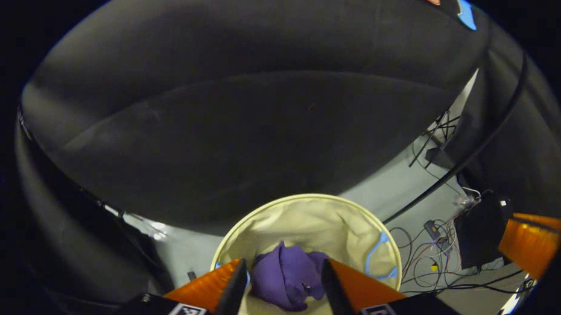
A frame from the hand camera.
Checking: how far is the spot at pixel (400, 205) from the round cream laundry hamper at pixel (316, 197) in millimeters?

701 mm

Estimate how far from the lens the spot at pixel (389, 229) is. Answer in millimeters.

710 mm

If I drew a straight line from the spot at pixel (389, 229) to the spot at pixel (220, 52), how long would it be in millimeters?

929 mm

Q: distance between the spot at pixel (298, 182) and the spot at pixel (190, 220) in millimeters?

385 mm

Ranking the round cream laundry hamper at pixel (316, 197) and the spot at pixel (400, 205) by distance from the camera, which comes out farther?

The spot at pixel (400, 205)

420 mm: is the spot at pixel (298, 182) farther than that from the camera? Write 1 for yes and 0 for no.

1

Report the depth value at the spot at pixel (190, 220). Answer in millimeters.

549 mm

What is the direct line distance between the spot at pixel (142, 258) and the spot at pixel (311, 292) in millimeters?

586 mm

